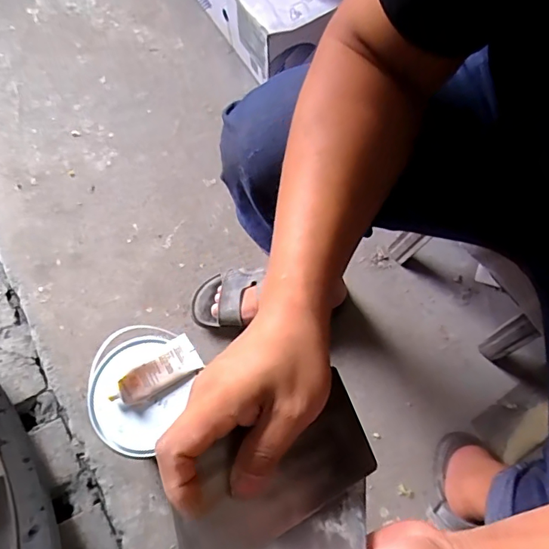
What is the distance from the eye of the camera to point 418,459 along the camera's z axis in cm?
75.1

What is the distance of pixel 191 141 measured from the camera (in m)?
0.967

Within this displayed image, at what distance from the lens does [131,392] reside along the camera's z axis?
610 millimetres

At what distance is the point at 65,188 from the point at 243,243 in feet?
1.205

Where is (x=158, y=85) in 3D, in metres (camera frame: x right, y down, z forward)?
(-0.246, -0.401, 1.009)

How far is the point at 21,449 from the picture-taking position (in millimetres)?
731

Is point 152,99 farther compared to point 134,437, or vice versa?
point 152,99

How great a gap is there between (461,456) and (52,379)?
0.669 meters

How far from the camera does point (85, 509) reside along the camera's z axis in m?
0.778

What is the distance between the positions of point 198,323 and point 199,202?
9.71 inches

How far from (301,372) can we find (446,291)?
0.663 m

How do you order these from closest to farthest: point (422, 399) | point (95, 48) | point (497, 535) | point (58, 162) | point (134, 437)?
point (497, 535)
point (134, 437)
point (422, 399)
point (58, 162)
point (95, 48)

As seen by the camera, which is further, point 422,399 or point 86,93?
point 86,93

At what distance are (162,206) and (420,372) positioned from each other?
1.840 feet

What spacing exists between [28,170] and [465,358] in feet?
2.932

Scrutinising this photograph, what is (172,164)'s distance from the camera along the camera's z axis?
0.954 meters

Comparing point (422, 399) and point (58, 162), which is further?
point (58, 162)

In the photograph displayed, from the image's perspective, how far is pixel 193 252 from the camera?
87.8cm

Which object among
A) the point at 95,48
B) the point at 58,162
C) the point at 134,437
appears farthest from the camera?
the point at 95,48

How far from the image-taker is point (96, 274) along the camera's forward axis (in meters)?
0.858

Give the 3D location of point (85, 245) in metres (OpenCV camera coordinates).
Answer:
(-0.351, -0.054, 0.883)

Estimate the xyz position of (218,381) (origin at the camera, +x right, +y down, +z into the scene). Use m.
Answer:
(-0.030, 0.058, 0.260)

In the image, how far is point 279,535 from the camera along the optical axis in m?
0.277
